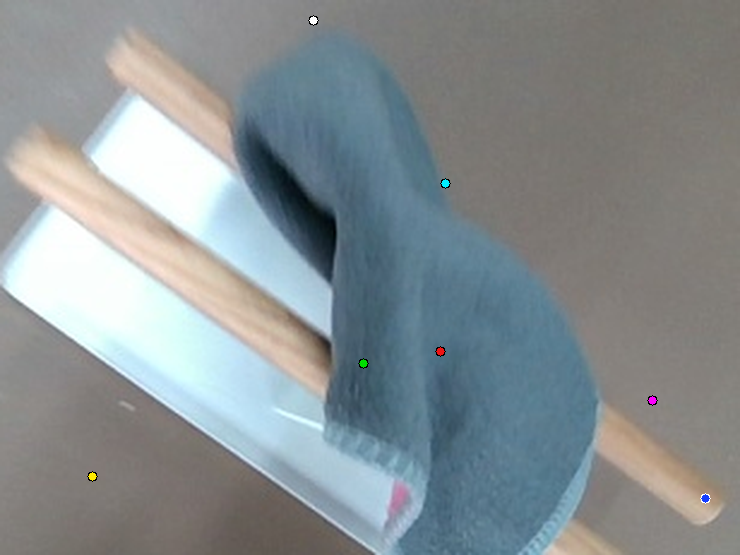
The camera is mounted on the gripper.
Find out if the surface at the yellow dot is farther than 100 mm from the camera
Yep.
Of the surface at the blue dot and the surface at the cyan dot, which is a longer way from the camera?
The surface at the cyan dot.
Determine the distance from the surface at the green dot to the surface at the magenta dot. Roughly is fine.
Roughly 255 mm.
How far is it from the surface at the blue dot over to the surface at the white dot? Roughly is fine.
Roughly 231 mm.
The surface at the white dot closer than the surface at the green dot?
Nope.
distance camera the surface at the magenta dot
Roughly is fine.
Roughly 420 mm.
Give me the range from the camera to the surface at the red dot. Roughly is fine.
Roughly 208 mm.
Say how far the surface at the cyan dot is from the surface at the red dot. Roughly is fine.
Roughly 197 mm.
